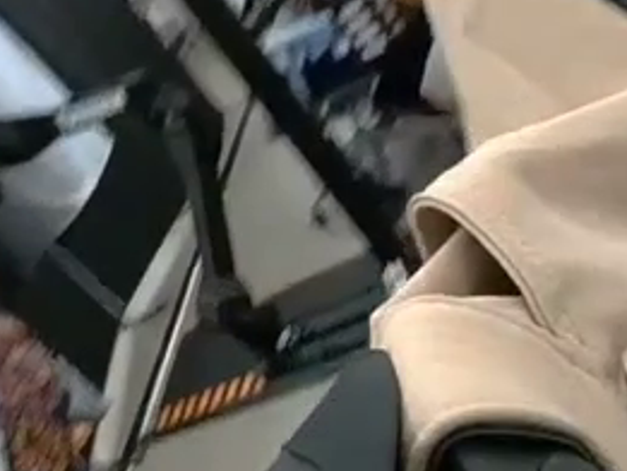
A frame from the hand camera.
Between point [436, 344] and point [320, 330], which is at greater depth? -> Point [320, 330] sits farther back.
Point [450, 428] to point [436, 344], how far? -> Estimated: 21 mm.
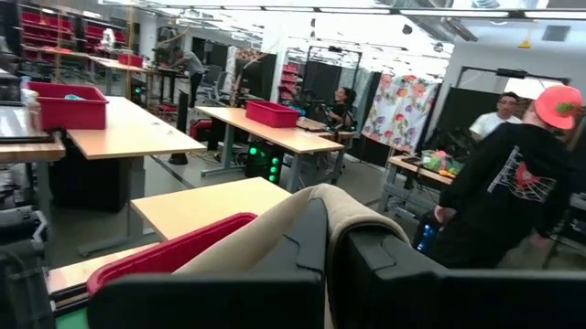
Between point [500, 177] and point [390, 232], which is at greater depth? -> Point [500, 177] sits farther back.
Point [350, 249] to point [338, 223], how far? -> Estimated: 11 mm.
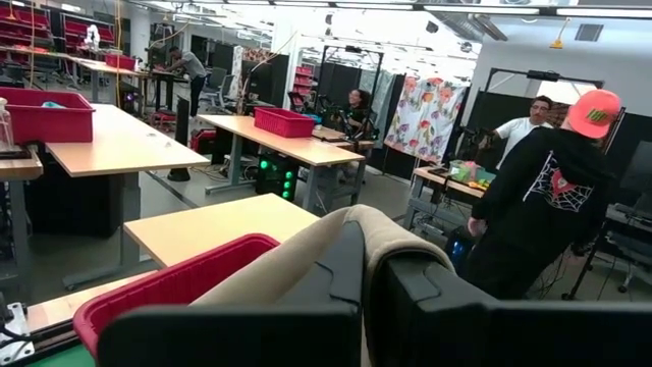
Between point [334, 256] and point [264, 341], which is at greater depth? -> Point [334, 256] sits farther back.
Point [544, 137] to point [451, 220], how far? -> Estimated: 1947 mm.
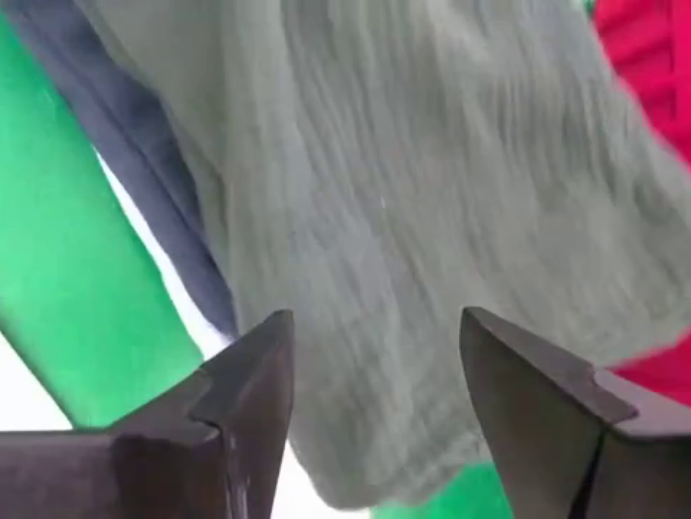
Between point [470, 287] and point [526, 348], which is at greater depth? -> Point [470, 287] sits farther back.
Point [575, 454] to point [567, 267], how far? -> Estimated: 122 mm.
